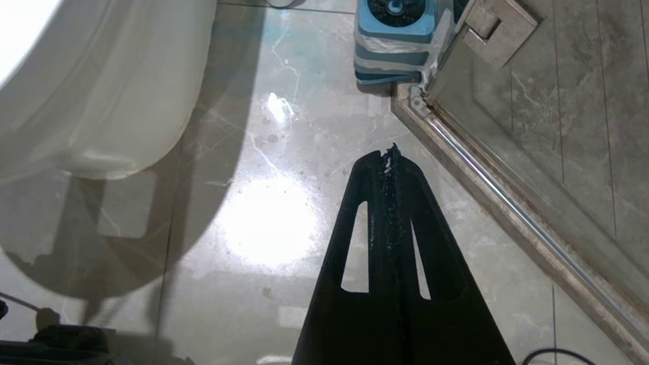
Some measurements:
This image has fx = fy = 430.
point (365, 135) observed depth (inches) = 27.0
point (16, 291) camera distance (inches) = 25.0
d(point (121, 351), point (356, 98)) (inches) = 20.4
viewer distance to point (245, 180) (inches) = 26.4
